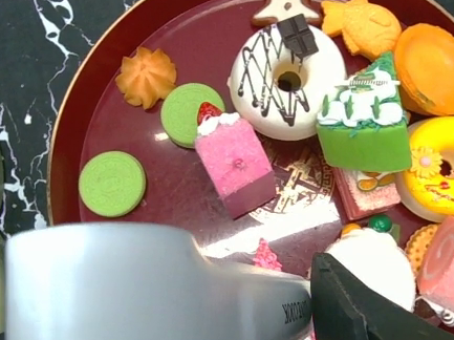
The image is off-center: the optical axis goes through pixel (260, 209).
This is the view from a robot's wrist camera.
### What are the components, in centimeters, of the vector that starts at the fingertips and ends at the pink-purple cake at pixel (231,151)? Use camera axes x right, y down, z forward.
(-0.9, -4.9, 10.2)

